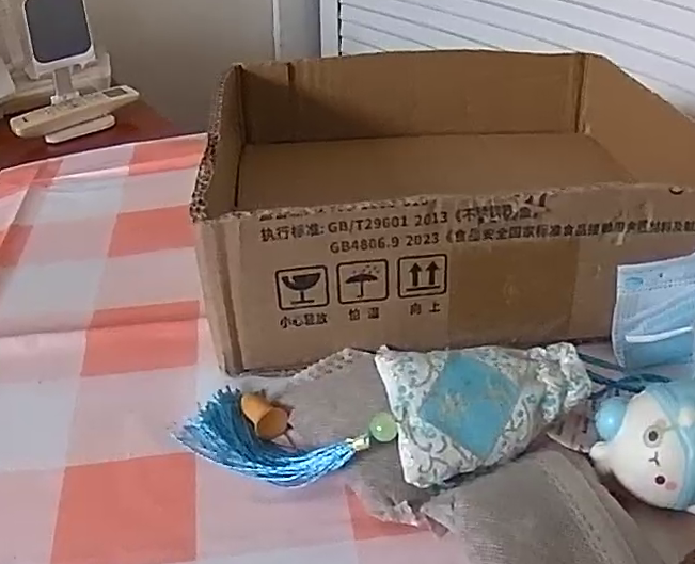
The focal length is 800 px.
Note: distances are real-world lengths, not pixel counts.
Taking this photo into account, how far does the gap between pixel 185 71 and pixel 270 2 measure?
0.160 metres

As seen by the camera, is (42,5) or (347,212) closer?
(347,212)

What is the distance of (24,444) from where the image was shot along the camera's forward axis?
312mm

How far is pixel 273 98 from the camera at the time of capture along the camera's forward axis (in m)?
0.523

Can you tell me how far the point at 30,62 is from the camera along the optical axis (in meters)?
0.769

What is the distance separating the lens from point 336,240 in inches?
12.17

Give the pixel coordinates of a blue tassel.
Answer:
[266, 448]

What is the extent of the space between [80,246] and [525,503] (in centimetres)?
31.1

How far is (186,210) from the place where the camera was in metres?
0.486

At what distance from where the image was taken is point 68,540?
0.880 ft

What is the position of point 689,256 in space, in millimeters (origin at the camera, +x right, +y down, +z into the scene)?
(147, -16, 325)

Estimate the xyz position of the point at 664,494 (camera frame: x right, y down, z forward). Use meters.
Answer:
(0.108, 0.069, 0.249)

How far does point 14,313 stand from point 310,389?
17.9cm

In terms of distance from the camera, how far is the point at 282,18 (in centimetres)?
113.6

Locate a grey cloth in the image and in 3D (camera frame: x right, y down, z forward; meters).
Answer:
[553, 562], at (0.064, 0.085, 0.229)

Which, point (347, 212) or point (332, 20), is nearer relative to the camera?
point (347, 212)

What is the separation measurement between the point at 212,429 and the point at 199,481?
0.083ft

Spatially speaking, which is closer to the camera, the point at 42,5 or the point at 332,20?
the point at 42,5

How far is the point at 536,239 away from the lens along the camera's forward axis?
319 millimetres

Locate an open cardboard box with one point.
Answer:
(478, 226)
